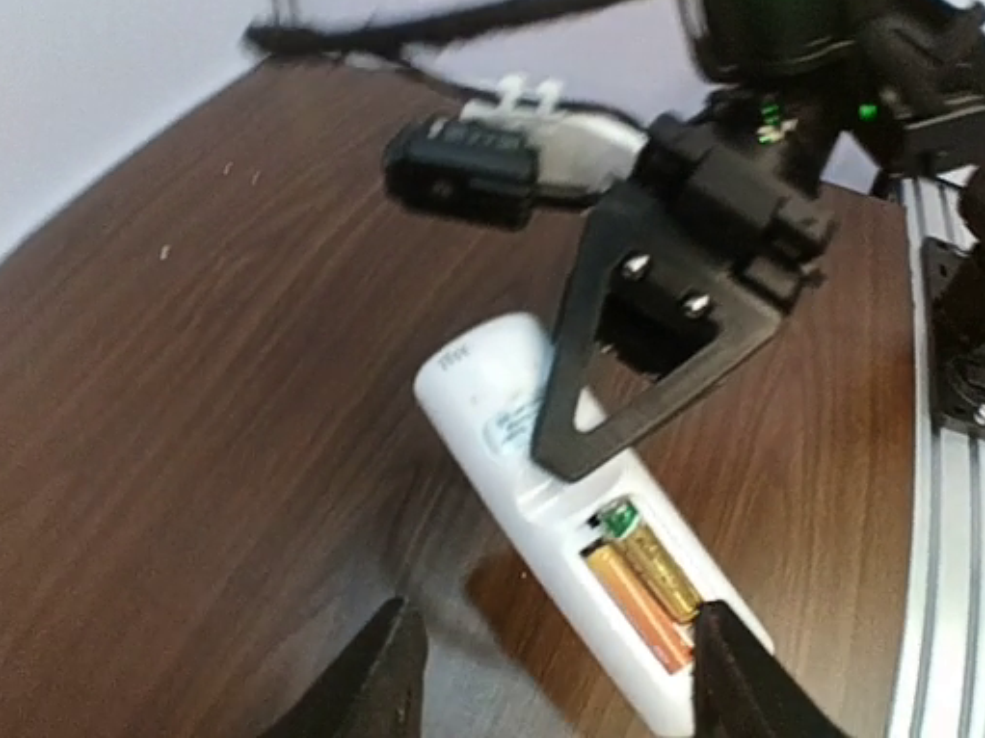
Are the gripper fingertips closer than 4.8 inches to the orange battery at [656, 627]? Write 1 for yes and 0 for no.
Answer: 1
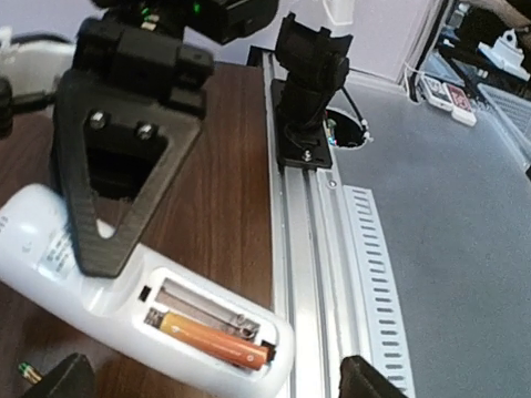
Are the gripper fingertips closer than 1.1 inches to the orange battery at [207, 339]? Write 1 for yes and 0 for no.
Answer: 0
